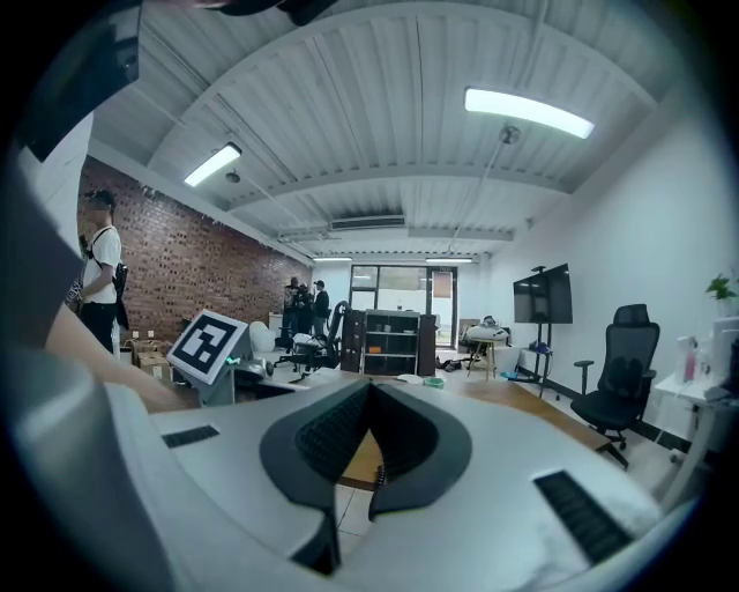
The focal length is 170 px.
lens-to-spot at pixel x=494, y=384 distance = 0.78 m
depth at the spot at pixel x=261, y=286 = 4.08 m
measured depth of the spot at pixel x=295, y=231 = 4.03 m
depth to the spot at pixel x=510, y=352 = 2.79 m
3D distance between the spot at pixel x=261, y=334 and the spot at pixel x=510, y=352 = 5.23 m
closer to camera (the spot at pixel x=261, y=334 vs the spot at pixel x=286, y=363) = The spot at pixel x=286, y=363
